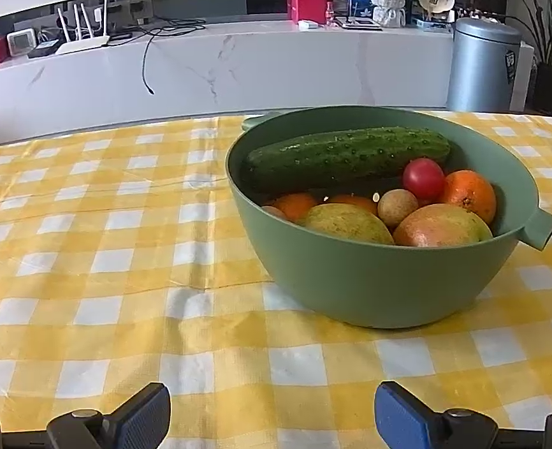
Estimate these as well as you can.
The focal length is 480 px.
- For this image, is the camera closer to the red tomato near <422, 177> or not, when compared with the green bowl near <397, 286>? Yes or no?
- No
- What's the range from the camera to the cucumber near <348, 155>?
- Close to 315 mm.
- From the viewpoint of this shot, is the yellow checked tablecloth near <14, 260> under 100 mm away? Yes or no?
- No
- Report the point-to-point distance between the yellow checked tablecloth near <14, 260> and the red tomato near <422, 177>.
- Straight line: 317 mm.
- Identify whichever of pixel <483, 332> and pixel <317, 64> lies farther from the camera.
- Pixel <317, 64> is further away.
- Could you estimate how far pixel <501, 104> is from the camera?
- Close to 1577 mm.
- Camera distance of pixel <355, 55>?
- Pixel <355, 55> sits about 1687 mm away.
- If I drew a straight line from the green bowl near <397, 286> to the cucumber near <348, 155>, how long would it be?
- About 115 mm.
